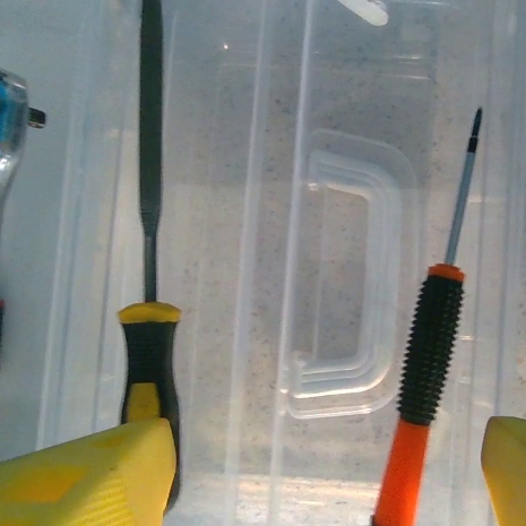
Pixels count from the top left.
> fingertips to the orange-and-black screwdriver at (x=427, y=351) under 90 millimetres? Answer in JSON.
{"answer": true}
